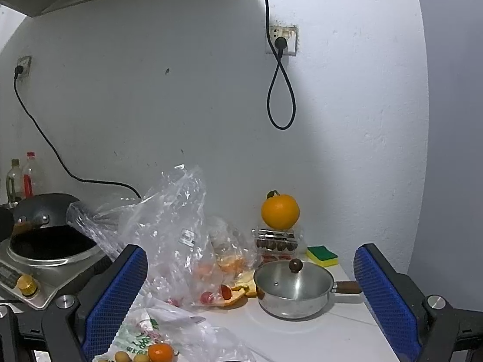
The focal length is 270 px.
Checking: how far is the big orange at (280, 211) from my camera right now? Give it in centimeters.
64.1
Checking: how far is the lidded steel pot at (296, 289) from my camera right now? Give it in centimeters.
54.4
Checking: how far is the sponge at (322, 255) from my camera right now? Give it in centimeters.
72.2
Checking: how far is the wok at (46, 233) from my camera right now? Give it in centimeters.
49.5
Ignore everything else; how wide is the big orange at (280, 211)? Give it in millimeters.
99
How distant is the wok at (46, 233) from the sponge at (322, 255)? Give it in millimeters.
740
